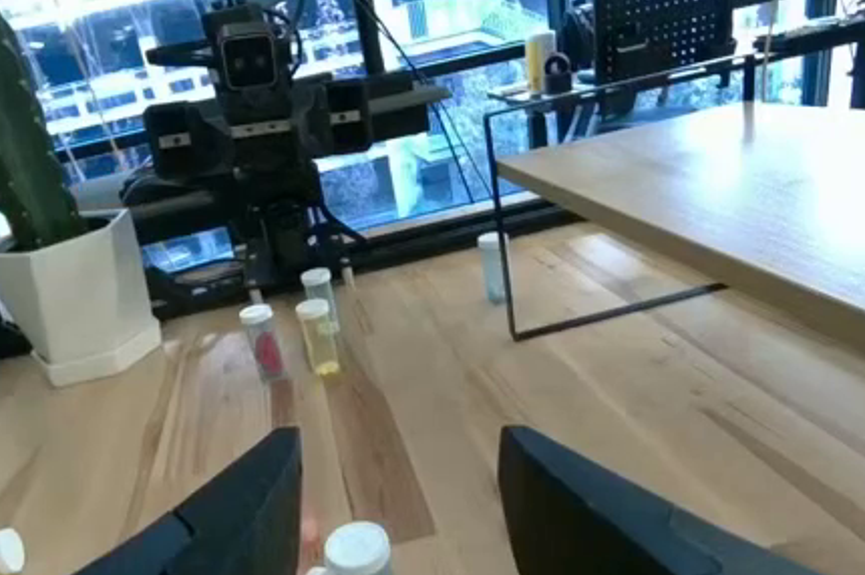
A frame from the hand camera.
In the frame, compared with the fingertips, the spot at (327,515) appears lower.
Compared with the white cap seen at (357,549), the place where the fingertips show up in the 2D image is higher.
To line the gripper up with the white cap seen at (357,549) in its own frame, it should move 0.7 centimeters left and 11.5 centimeters down.
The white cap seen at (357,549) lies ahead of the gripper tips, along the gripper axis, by 11.9 centimeters.
